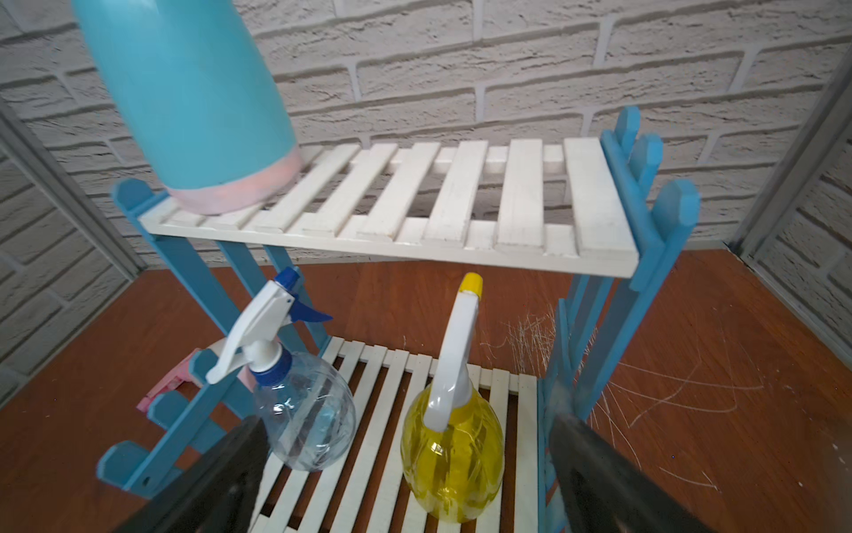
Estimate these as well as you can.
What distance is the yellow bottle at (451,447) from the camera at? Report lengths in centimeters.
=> 22.2
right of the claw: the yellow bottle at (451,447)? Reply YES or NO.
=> YES
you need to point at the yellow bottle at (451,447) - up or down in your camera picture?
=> down
